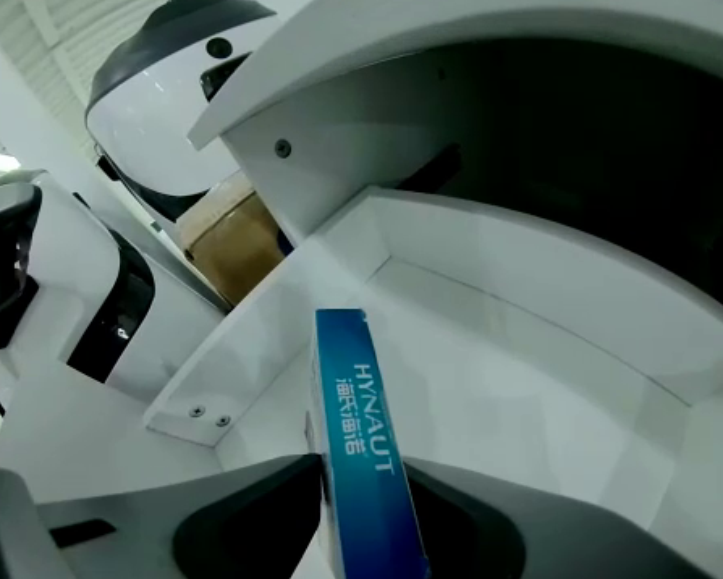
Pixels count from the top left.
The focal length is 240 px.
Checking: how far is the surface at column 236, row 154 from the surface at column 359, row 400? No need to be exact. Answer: 19 centimeters
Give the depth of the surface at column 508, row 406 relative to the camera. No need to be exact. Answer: 14 centimeters
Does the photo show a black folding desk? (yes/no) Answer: no
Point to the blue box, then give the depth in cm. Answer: column 361, row 442, 7 centimeters
